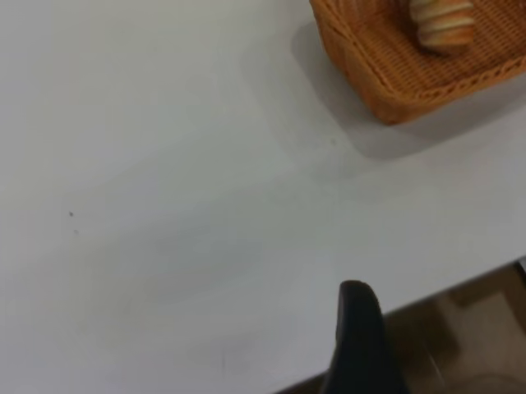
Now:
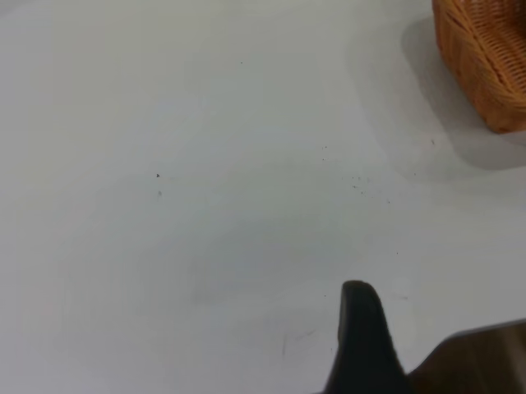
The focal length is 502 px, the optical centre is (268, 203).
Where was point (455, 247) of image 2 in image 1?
[367, 238]
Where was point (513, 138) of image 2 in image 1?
[403, 128]
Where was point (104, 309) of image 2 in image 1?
[39, 361]
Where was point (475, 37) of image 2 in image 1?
[355, 43]
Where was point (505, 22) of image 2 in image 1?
[384, 18]
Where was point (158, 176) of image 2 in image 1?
[72, 215]
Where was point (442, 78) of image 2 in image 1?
[334, 79]
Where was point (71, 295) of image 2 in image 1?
out of view
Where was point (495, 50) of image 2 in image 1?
[377, 46]
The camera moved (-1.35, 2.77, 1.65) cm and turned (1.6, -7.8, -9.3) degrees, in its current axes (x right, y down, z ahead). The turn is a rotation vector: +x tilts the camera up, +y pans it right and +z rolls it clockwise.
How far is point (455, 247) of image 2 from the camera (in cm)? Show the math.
In image 1: (367, 238)
Lens distortion: small
With the camera's turn undone = (367, 238) rotated by (-1.6, 7.8, 9.3) degrees = (432, 275)
Parallax in y = 275 - 247 = 28 px
Pixels from centre = 275 - 203 = 72 px
Depth = (focal length × move down - pixels from centre × move ahead) / parallax = (502 × 2.77 - 72 × 1.65) / 28 = (1390.54 - 118.8) / 28 = 1271.74 / 28 = 45.4 cm
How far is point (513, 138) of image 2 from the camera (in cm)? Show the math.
In image 1: (403, 128)
Lens distortion: small
With the camera's turn undone = (403, 128) rotated by (-1.6, 7.8, 9.3) degrees = (489, 168)
Parallax in y = 168 - 138 = 30 px
Pixels from centre = 168 - 203 = -35 px
Depth = (focal length × move down - pixels from centre × move ahead) / parallax = (502 × 2.77 - (-35) × 1.65) / 30 = (1390.54 - (-57.75)) / 30 = 1448.29 / 30 = 48.3 cm
